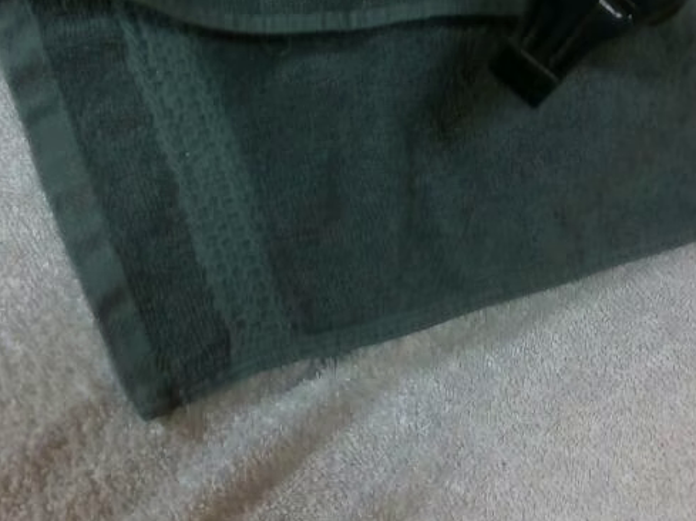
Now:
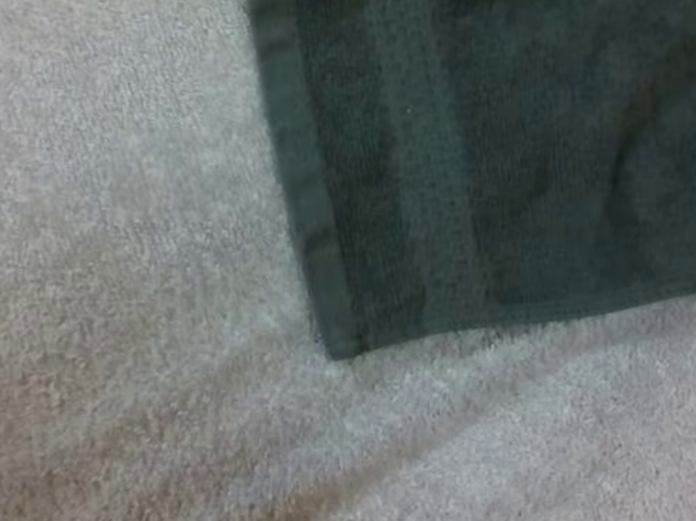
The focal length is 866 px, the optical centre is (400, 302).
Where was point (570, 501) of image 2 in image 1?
[421, 510]
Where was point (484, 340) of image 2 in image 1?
[310, 369]
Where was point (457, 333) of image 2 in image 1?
[280, 368]
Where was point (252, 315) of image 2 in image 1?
[63, 386]
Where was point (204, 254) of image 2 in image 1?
[2, 333]
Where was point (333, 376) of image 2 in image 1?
[158, 433]
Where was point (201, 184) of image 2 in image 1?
out of view
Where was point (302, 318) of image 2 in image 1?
[115, 380]
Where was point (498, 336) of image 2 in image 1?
[323, 363]
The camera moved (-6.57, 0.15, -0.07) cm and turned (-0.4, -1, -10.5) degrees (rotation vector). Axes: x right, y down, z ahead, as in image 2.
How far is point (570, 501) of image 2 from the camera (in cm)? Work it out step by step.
In image 1: (421, 510)
Lens distortion: small
With the camera's turn undone = (421, 510) rotated by (0.4, 1, 10.5) degrees = (398, 505)
Disparity in x = 398 - 570 = -172 px
Pixels from centre = 398 - 400 = -2 px
Depth = (focal length × move right - pixels from centre × move ahead) / disparity = (866 × (-6.57) - (-2) × (-0.07)) / (-172) = (-5689.62 - 0.14) / (-172) = -5689.76 / (-172) = 33.1 cm
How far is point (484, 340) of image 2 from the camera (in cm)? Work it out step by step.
In image 1: (310, 369)
Lens distortion: small
With the camera's turn undone = (310, 369) rotated by (0.4, 1, 10.5) degrees = (315, 347)
Disparity in x = 315 - 484 = -169 px
Pixels from centre = 315 - 400 = -85 px
Depth = (focal length × move right - pixels from centre × move ahead) / disparity = (866 × (-6.57) - (-85) × (-0.07)) / (-169) = (-5689.62 - 5.95) / (-169) = -5695.57 / (-169) = 33.7 cm
